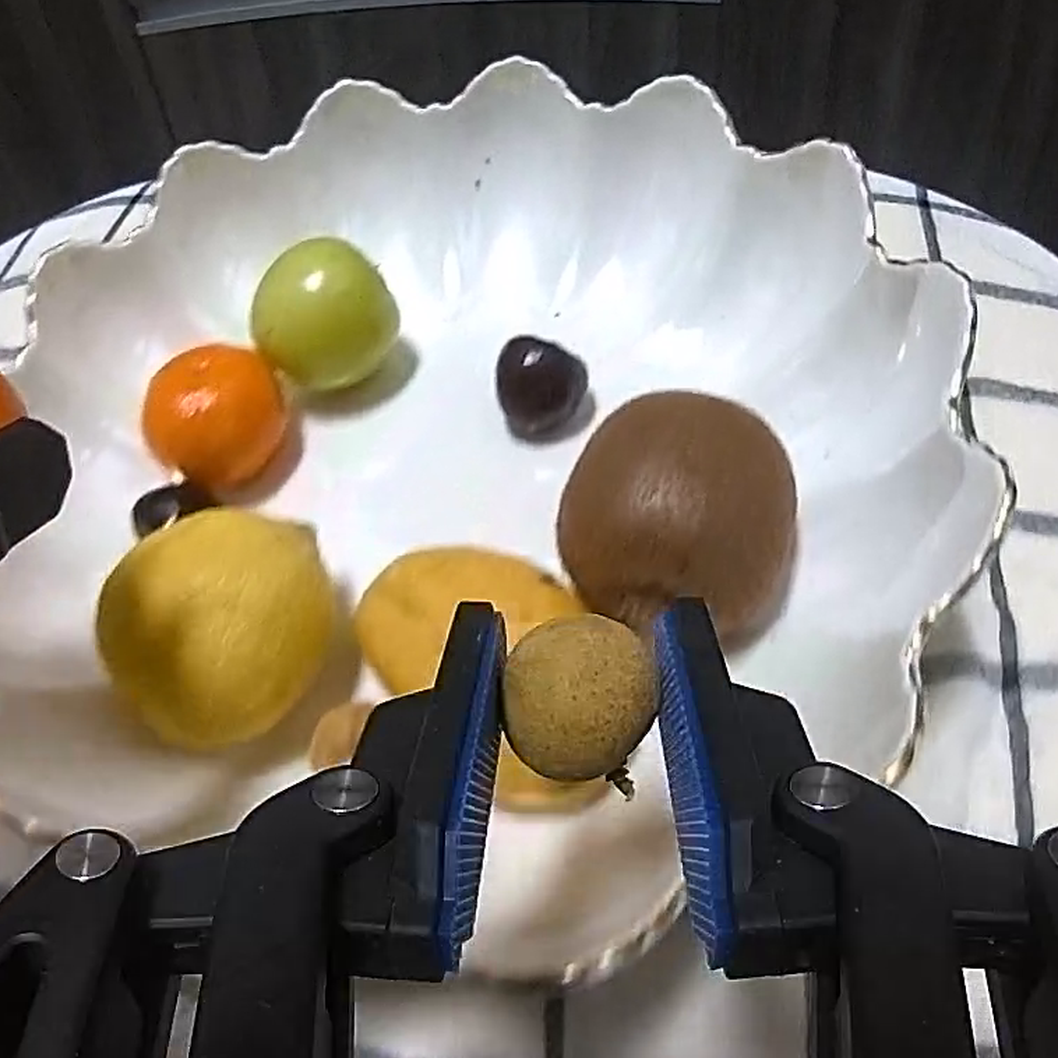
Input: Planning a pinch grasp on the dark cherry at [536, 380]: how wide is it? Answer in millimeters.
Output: 27
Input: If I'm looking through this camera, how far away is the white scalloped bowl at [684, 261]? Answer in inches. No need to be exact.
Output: 11
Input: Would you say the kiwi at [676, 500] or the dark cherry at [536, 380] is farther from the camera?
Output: dark cherry
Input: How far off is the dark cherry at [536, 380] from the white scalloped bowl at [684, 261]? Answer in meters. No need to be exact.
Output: 0.07
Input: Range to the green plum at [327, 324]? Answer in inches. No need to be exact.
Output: 10
